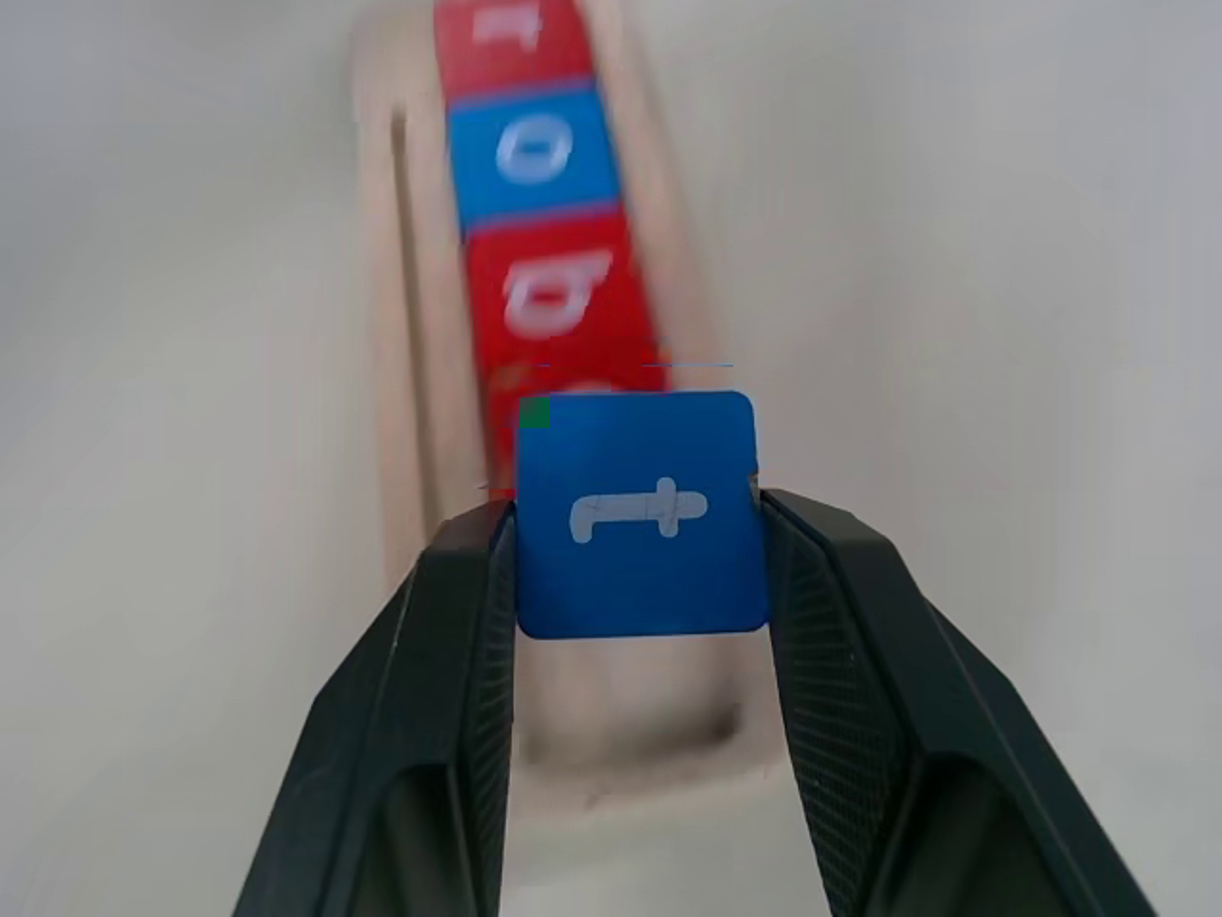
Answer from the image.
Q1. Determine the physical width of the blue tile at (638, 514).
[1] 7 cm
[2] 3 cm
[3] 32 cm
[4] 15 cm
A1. [2]

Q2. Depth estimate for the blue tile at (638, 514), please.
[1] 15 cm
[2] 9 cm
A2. [2]

